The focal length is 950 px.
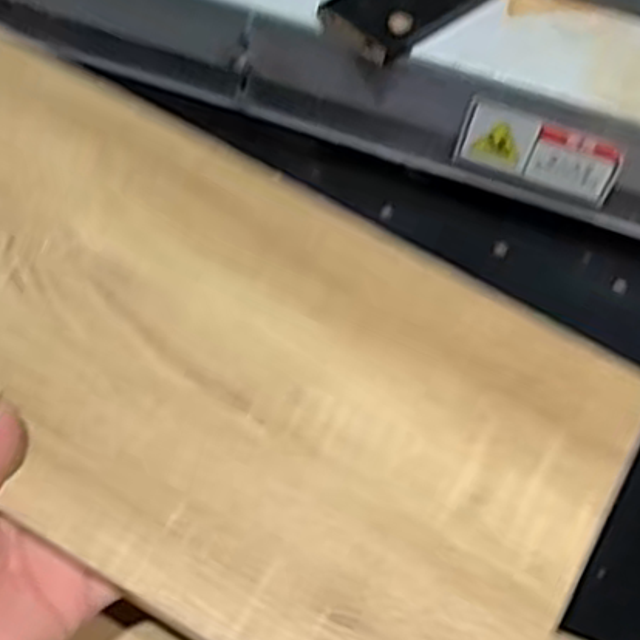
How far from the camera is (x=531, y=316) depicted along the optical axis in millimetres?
434

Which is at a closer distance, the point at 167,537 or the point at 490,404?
the point at 167,537

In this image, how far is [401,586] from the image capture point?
14.36 inches

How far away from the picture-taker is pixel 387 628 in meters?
0.356

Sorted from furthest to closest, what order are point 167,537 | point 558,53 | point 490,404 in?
point 558,53
point 490,404
point 167,537

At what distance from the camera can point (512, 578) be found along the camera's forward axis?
0.373 m

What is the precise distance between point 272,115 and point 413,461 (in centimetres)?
36.7

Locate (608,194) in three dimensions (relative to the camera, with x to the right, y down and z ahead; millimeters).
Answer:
(182, -78, 637)

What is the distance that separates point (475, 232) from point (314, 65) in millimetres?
161

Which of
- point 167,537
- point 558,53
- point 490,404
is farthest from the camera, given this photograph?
point 558,53

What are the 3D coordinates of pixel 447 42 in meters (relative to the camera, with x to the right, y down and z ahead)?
(0.078, -0.172, 0.625)

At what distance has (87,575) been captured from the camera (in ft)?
1.216

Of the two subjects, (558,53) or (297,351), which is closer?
(297,351)

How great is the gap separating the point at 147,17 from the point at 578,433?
0.412 meters

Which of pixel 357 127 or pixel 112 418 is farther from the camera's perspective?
pixel 357 127

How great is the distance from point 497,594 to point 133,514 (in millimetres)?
145

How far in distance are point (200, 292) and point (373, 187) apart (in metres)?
0.315

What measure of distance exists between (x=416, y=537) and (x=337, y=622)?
0.047 meters

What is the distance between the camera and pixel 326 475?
15.09 inches

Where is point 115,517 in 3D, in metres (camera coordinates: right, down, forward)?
(-0.080, 0.077, 0.361)

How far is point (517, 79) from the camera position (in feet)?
2.027

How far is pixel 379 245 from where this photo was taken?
17.40 inches

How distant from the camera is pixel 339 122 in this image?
67.4cm
